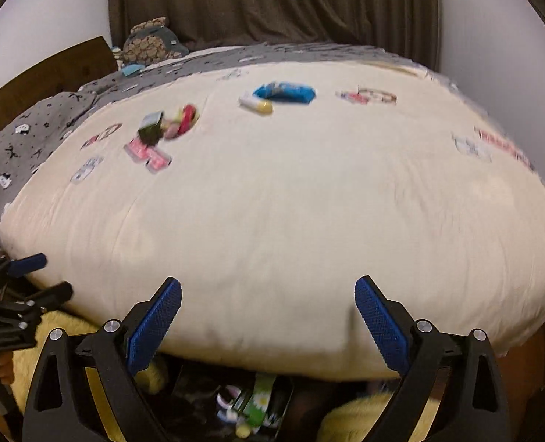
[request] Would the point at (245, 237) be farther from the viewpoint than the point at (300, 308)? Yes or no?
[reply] Yes.
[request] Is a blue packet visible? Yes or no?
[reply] Yes.
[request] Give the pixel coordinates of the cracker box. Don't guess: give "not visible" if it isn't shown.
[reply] not visible
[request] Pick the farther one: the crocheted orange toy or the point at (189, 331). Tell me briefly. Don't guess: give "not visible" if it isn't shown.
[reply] not visible
